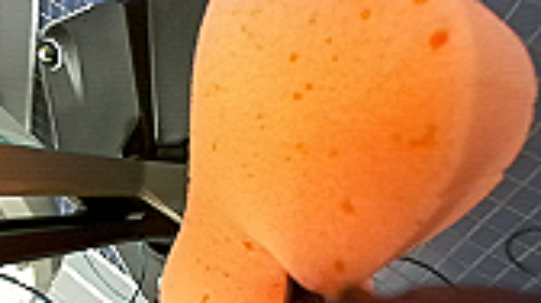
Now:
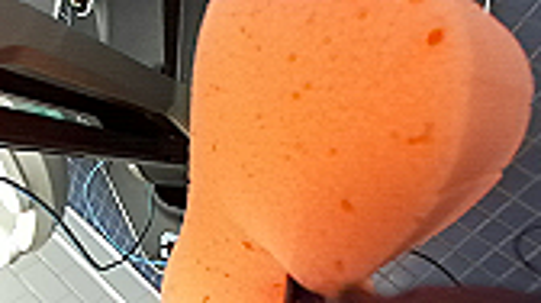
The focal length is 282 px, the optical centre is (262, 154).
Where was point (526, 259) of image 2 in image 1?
[517, 260]
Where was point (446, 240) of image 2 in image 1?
[439, 246]
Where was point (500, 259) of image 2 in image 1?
[493, 262]
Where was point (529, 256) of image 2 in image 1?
[520, 257]
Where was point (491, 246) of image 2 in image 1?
[483, 250]
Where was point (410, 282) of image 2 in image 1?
[407, 287]
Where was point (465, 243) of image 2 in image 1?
[458, 248]
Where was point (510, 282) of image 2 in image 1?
[504, 282]
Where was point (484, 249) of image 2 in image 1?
[477, 253]
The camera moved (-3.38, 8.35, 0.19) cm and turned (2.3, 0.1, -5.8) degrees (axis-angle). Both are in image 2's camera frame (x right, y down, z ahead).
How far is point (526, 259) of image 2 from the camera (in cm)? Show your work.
In image 1: (517, 260)
Lens distortion: small
Corrected for the turn = (517, 260) rotated by (-2.3, -0.1, 5.8) degrees = (508, 299)
Disparity in y = 299 - 259 = 40 px
Pixels from centre = 299 - 154 = 145 px
Depth = (focal length * move down - pixels from centre * move ahead) / disparity = (282 * 8.35 - 145 * 0.19) / 40 = (2354.7 - 27.55) / 40 = 2327.15 / 40 = 58.2 cm
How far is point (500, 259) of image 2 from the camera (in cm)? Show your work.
In image 1: (493, 262)
Lens distortion: small
Corrected for the turn = (493, 262) rotated by (-2.3, -0.1, 5.8) degrees = (483, 298)
Disparity in y = 298 - 259 = 39 px
Pixels from centre = 298 - 154 = 144 px
Depth = (focal length * move down - pixels from centre * move ahead) / disparity = (282 * 8.35 - 144 * 0.19) / 39 = (2354.7 - 27.36) / 39 = 2327.34 / 39 = 59.7 cm
